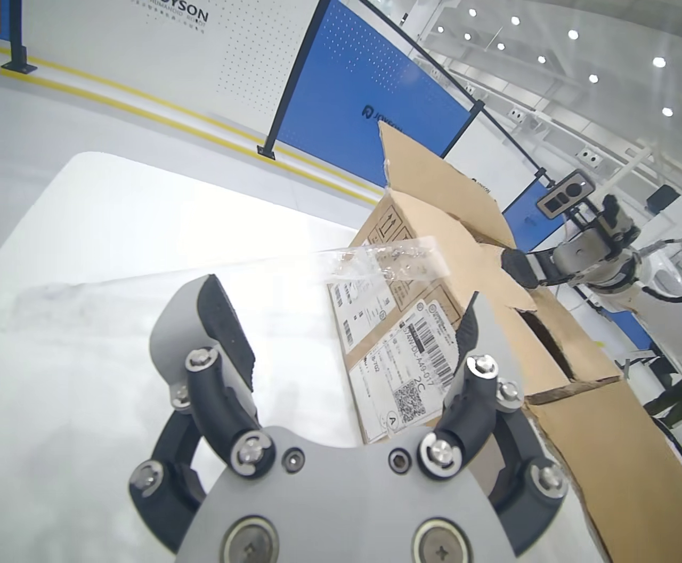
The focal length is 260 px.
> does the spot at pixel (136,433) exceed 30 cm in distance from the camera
No
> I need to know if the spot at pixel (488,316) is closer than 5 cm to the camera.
No
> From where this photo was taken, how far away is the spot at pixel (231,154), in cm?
171.4 cm
